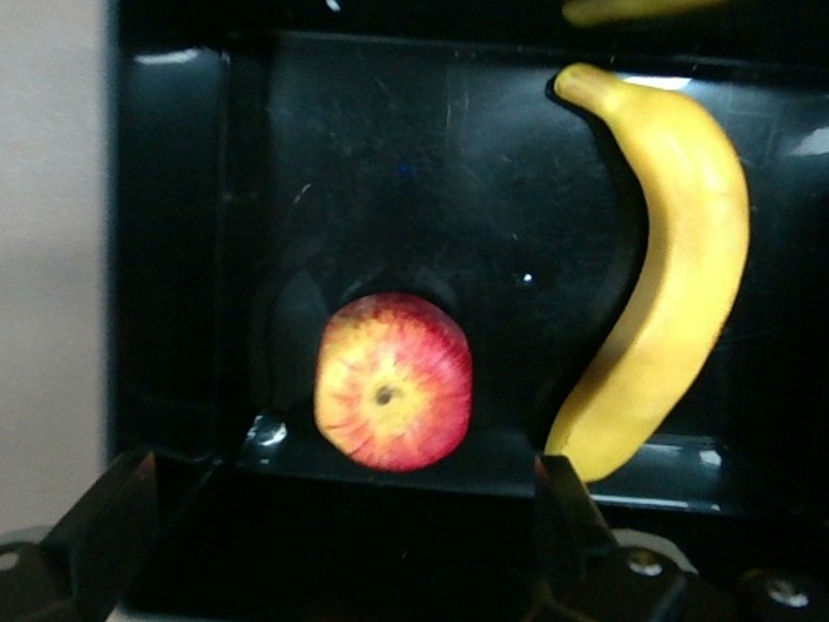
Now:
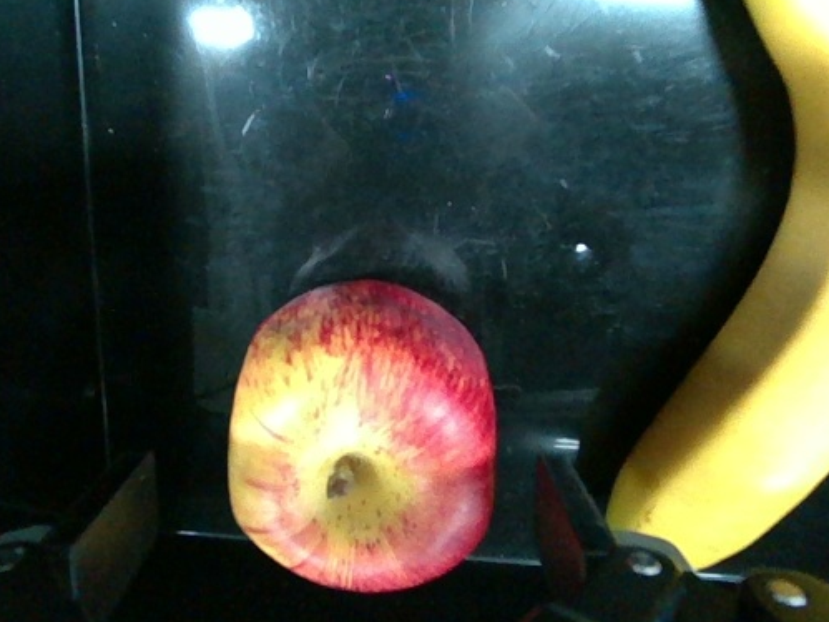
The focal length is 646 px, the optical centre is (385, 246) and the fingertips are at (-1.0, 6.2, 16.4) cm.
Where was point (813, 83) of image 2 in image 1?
[648, 181]
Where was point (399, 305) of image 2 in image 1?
[416, 303]
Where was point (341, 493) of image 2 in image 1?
[384, 403]
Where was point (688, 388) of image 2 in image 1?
[591, 366]
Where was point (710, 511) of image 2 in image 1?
[602, 433]
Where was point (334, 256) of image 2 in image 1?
[371, 281]
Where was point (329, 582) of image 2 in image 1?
[373, 463]
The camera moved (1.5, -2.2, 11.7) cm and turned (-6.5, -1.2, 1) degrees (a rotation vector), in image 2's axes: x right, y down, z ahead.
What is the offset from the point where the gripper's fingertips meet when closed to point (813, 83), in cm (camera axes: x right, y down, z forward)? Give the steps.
Match in image 1: (648, 181)
Lens distortion: small
Without the rotation = (648, 181) rotated by (6.5, 1.2, -1) degrees = (667, 100)
Shift in x = 667 - 813 = -146 px
Pixels from centre = 667 - 385 = 282 px
Depth = (focal length * move right - pixels from centre * move ahead) / shift = (646 * 1.5 - 282 * 11.7) / (-146) = (969 - 3299.4) / (-146) = -2330.4 / (-146) = 16.0 cm
Right of the camera = (x - centre x) * depth / focal length = (813 - 385) * 16.0 / 646 = 10.6 cm
Down from the camera = (y - centre y) * depth / focal length = (83 - 246) * 16.0 / 646 = -4.0 cm
From the fingertips = (right, down, depth) - fingertips = (10.6, -4.0, 16.0) - (-1.0, 6.2, 16.4) = (11.6, -10.2, -0.4) cm
If I closed now, would that point be between the fingertips? no
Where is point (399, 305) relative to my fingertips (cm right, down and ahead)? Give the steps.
Match in image 1: (416, 303)
Lens distortion: small
Without the rotation = (416, 303) rotated by (6.5, 1.2, -1) degrees = (430, 229)
Shift in y = 229 - 305 = -76 px
Pixels from centre = 229 - 246 = -17 px
Depth = (focal length * move down - pixels from centre * move ahead) / shift = (646 * (-2.2) - (-17) * 11.7) / (-76) = (-1421.2 - (-198.9)) / (-76) = -1222.3 / (-76) = 16.1 cm
Right of the camera = (x - centre x) * depth / focal length = (399 - 385) * 16.1 / 646 = 0.3 cm
Down from the camera = (y - centre y) * depth / focal length = (305 - 246) * 16.1 / 646 = 1.5 cm
From the fingertips = (right, down, depth) - fingertips = (0.3, 1.5, 16.1) - (-1.0, 6.2, 16.4) = (1.3, -4.7, -0.3) cm
If I closed now, would that point be between the fingertips? no
